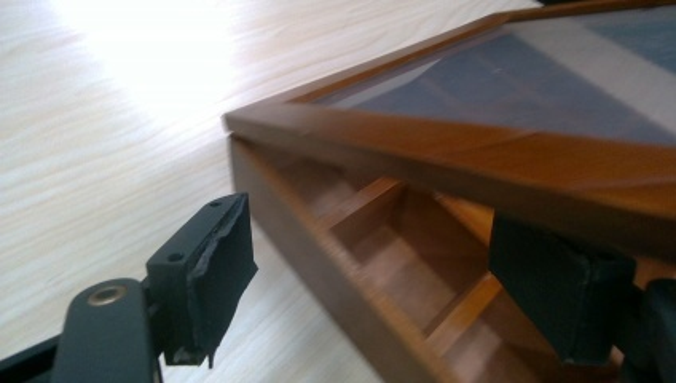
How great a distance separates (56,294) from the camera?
0.534ft

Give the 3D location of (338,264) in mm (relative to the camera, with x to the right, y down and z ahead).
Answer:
(0, 29, 140)

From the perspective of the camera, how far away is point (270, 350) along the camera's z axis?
16.4 cm

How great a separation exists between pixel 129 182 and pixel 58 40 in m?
0.158

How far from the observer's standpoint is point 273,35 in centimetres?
32.0

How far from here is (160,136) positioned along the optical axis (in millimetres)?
228

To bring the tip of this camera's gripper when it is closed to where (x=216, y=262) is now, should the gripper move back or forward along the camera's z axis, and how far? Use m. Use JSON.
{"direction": "back", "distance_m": 0.038}

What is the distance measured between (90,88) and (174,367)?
0.668ft

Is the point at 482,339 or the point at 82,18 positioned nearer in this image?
the point at 482,339

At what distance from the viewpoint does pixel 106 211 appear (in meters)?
0.191

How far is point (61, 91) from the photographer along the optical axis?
0.237 meters

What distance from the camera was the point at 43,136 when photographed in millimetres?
213

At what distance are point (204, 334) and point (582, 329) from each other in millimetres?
74

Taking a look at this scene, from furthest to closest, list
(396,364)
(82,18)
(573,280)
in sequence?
(82,18), (396,364), (573,280)

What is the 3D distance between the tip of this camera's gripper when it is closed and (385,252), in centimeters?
9.6

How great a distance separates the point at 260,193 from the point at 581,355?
0.140 meters

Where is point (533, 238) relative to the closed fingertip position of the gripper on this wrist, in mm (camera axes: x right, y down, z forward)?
(34, 3, -37)

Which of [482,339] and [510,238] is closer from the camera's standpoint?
[510,238]

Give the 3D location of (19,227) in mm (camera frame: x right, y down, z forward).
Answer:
(-165, 18, 178)

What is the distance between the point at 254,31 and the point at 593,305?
1.090 feet

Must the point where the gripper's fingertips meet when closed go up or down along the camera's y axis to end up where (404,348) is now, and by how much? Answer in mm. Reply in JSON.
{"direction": "down", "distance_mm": 50}

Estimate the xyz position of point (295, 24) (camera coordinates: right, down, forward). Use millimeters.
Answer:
(-42, -164, 338)

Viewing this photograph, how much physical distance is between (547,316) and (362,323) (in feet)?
0.285

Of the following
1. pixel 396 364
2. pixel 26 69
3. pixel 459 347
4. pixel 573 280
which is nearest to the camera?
pixel 573 280

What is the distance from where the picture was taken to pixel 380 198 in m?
0.190

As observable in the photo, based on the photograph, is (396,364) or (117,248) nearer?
(396,364)

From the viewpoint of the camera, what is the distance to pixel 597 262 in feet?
0.202
